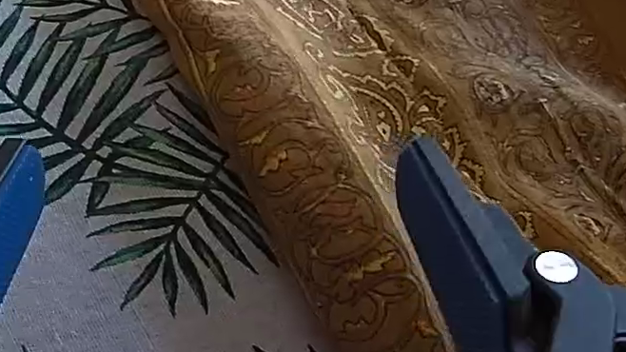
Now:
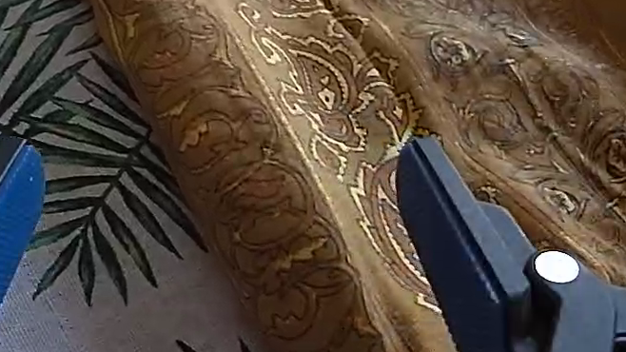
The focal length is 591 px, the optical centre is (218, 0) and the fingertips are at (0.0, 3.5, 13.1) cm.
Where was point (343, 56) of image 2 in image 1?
[397, 93]
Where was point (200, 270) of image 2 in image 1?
[273, 283]
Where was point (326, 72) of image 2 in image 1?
[382, 108]
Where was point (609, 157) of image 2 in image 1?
out of view
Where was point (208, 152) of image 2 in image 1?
[288, 177]
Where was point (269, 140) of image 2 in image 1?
[342, 166]
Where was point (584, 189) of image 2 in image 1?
[608, 216]
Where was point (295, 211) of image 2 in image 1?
[366, 229]
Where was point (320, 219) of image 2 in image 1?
[388, 235]
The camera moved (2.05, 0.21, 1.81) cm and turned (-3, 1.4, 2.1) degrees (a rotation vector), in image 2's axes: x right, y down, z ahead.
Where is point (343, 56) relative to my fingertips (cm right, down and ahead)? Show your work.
In image 1: (397, 93)
Lens distortion: too large to triangulate
Depth by eye ≈ 19.9 cm
Right of the camera = (x − centre x) × depth ÷ focal length = (343 − 218) × 19.9 ÷ 591 = 4.2 cm
Down from the camera = (y − centre y) × depth ÷ focal length = (56 − 0) × 19.9 ÷ 591 = 1.9 cm
Offset = (right, down, depth) − fingertips = (4.2, 1.9, 19.9) − (0.0, 3.5, 13.1) = (4.2, -1.6, 6.8) cm
Would the fingertips close on that exact spot? no
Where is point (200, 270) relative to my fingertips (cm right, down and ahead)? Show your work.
In image 1: (273, 283)
Lens distortion: too large to triangulate
Depth by eye ≈ 15.2 cm
Right of the camera ≈ -0.5 cm
Down from the camera ≈ 7.5 cm
Offset = (right, down, depth) − fingertips = (-0.5, 7.5, 15.2) − (0.0, 3.5, 13.1) = (-0.5, 4.0, 2.1) cm
Would the fingertips close on that exact spot? no
